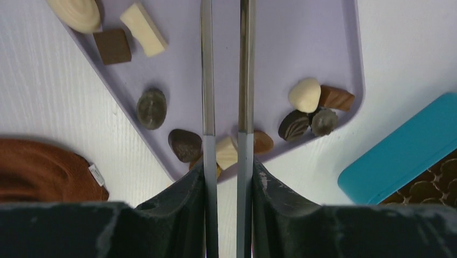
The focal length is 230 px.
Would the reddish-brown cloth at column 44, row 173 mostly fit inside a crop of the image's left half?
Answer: yes
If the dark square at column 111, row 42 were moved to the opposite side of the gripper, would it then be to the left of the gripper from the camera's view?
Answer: no
